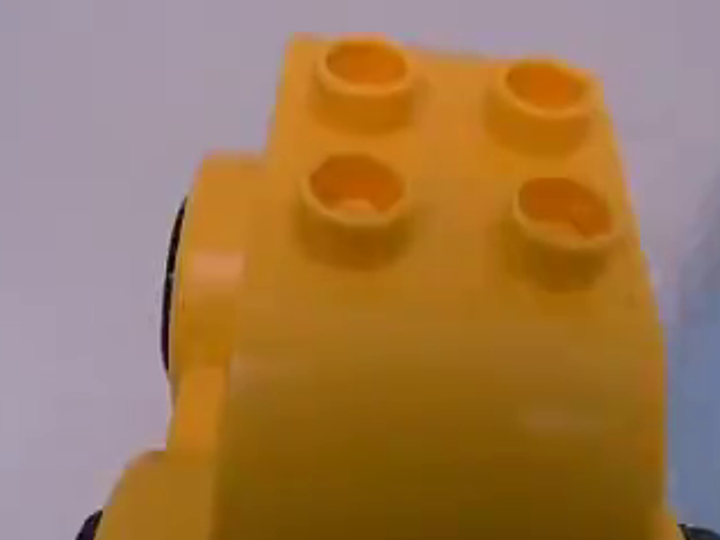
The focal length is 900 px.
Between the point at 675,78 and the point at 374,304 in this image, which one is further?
the point at 675,78

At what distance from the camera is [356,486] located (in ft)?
0.214

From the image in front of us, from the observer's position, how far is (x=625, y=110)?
0.919 ft

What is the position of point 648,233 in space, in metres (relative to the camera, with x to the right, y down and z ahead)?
(0.088, -0.011, 0.270)

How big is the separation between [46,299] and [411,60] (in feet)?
0.592

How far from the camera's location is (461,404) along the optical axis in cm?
6.4

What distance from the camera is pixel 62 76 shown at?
25.6 centimetres

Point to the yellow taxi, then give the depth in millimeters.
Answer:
[431, 459], 65 millimeters

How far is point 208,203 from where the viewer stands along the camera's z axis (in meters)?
0.094

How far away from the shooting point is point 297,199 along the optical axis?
7.2 cm

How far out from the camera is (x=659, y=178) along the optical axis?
0.904 feet

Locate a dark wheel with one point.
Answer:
[167, 301]

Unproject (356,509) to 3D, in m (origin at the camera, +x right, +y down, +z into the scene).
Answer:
(0.000, 0.017, 0.066)

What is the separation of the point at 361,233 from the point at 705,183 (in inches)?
9.32

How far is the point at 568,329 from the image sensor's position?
0.220 ft

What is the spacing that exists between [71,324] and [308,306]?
18.7 cm

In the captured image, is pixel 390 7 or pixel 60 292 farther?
pixel 390 7

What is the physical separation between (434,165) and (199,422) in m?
0.035

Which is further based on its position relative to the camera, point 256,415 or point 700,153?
point 700,153
